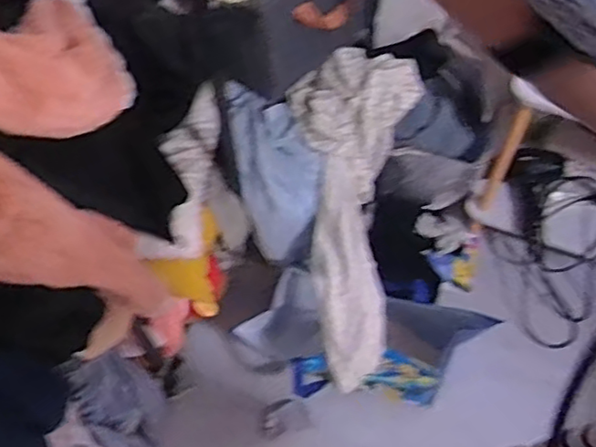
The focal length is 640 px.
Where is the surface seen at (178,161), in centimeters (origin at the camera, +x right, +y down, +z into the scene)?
(-24.0, -12.4, 127.1)

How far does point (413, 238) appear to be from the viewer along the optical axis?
153.8 centimetres

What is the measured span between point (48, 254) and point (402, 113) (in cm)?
77.6

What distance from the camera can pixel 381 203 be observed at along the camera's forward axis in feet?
4.96

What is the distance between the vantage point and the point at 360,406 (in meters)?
1.38

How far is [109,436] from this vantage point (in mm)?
1209

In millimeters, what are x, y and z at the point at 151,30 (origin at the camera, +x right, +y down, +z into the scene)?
(-200, -262, 857)

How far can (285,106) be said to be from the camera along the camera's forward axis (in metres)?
1.30

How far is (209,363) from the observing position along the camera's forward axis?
1.44 m

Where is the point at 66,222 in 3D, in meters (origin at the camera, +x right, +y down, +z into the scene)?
(-0.268, -0.002, 0.728)

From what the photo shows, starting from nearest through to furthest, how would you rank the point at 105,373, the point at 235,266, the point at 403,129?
the point at 105,373 < the point at 403,129 < the point at 235,266

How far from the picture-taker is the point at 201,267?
45.74 inches

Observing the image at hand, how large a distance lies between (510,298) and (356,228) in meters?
0.51

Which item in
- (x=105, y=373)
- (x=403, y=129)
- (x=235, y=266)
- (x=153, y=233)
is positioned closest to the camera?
(x=153, y=233)

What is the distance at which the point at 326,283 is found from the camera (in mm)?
1203

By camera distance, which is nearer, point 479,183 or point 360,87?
point 360,87

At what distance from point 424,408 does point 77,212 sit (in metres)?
0.90

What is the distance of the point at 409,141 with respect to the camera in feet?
4.33

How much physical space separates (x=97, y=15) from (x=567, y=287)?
1250mm

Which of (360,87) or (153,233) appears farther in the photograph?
(360,87)

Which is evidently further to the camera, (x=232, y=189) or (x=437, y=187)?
(x=437, y=187)

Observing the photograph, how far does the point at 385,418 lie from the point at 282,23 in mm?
851

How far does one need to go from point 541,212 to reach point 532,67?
129.3 centimetres
